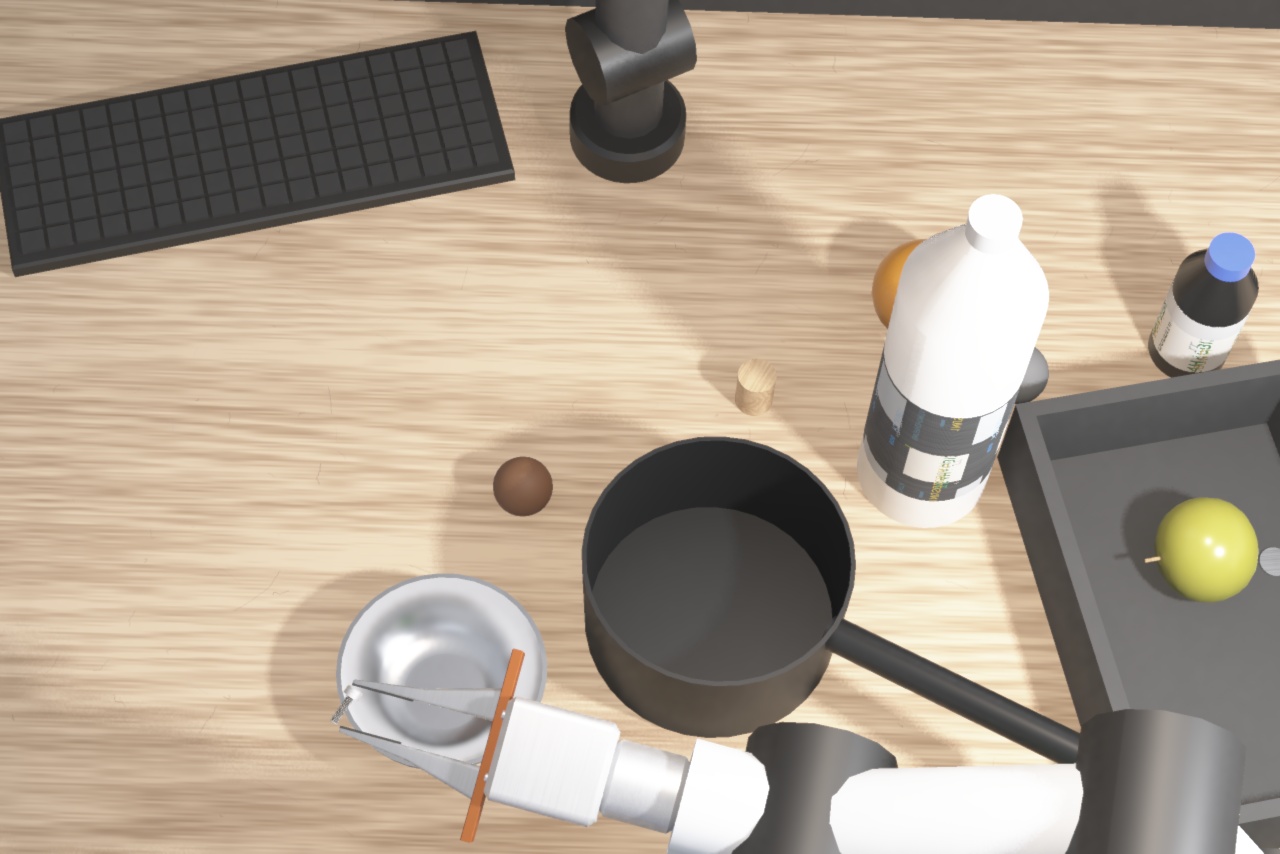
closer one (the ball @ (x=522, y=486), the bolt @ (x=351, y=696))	The bolt.
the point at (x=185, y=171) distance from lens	1.66 metres.
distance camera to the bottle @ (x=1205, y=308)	1.55 metres.
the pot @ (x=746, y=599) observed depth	1.53 metres.
